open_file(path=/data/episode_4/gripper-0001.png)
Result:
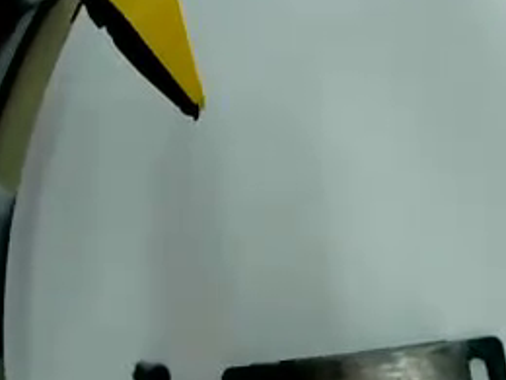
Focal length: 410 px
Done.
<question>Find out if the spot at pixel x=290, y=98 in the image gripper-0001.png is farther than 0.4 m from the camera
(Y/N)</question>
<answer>N.</answer>
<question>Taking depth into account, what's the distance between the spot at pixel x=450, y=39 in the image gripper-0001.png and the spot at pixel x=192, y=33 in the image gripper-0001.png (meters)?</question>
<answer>0.191 m.</answer>
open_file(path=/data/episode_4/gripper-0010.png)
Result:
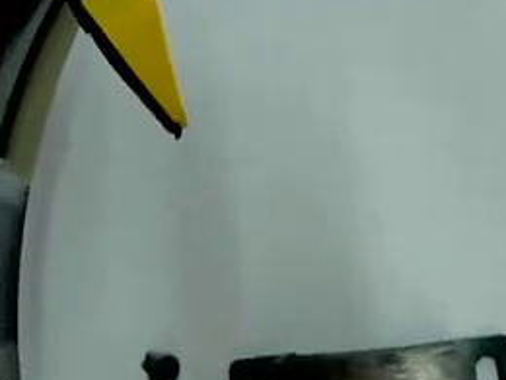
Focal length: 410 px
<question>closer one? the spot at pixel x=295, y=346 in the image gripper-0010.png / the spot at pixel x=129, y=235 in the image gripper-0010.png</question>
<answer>The spot at pixel x=295, y=346 in the image gripper-0010.png.</answer>
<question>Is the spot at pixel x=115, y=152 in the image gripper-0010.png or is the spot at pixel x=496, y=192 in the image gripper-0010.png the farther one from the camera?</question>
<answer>The spot at pixel x=115, y=152 in the image gripper-0010.png.</answer>
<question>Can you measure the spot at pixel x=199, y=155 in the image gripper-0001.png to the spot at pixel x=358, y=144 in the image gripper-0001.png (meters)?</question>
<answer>0.094 m.</answer>
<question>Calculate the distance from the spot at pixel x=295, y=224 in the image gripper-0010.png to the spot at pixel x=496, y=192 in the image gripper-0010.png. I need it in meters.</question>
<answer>0.109 m.</answer>
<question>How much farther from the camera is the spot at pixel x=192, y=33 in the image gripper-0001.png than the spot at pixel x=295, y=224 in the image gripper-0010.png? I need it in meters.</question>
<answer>0.092 m.</answer>
